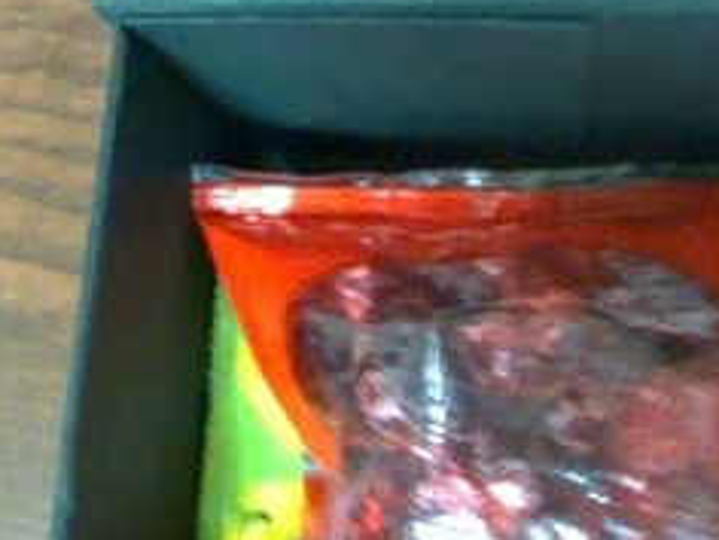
(1) The spot at (x=571, y=318) is less than 40 cm from camera, true?
Solution: Yes.
(2) is the spot at (x=662, y=117) closer than 50 cm to the camera
Solution: Yes.
(3) What's the distance from my viewpoint to the spot at (x=254, y=205) (cm)? Tell me briefly.
Solution: 19.1 cm.
